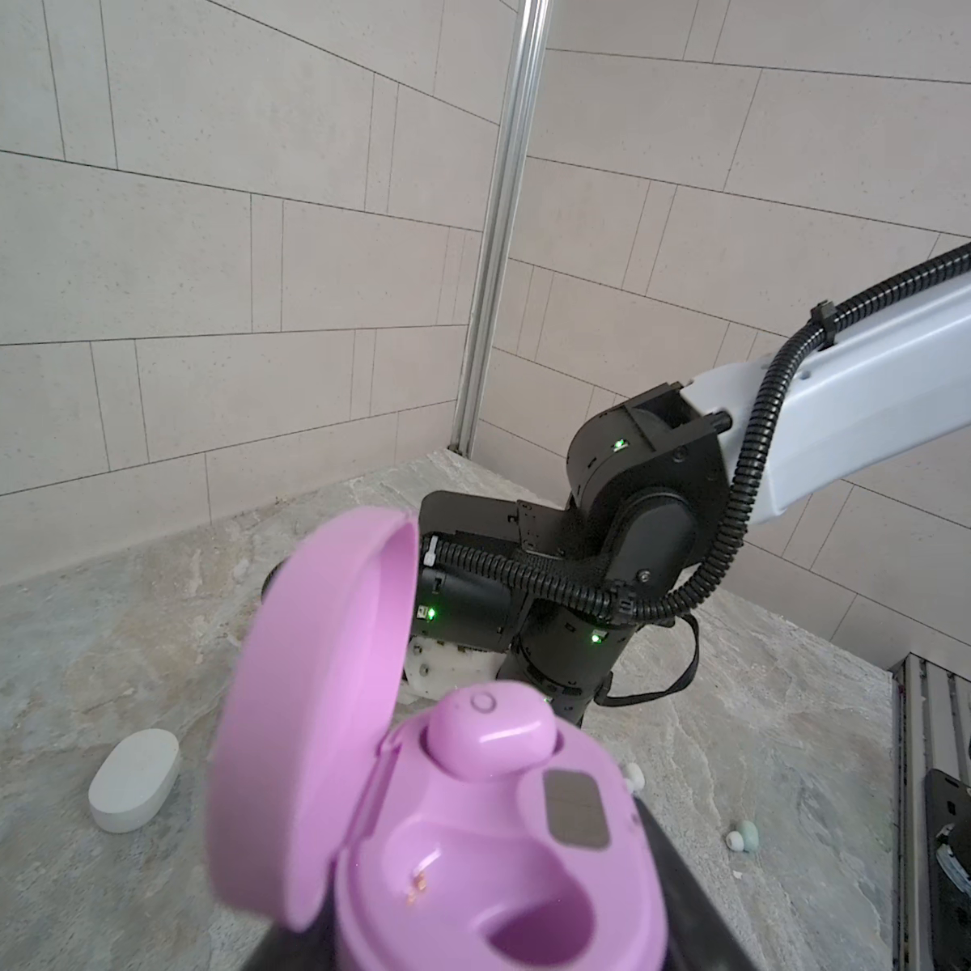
<question>The seated lilac earbud at column 466, row 743 — depth? (in centimeters)</question>
<answer>8.1</answer>
<question>What length does the seated lilac earbud at column 466, row 743 have? (in centimeters)</question>
<answer>2.0</answer>
<question>How far is the lid at column 315, row 679 located from the seated lilac earbud at column 466, row 743? (in centimeters)</question>
<answer>2.5</answer>
